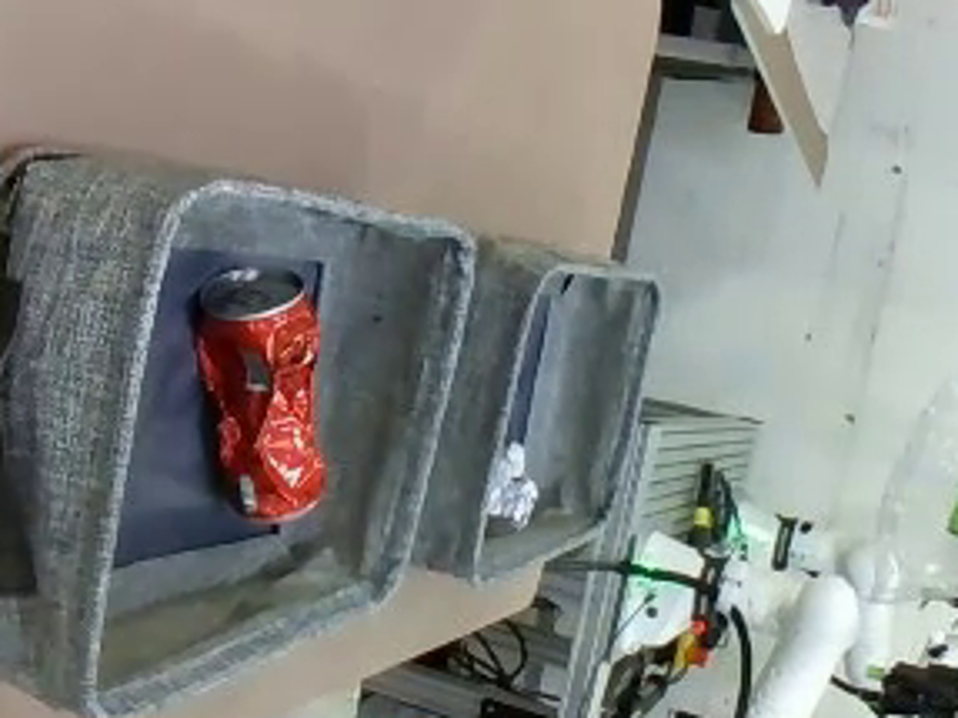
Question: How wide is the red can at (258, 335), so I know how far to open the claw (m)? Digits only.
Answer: 0.052

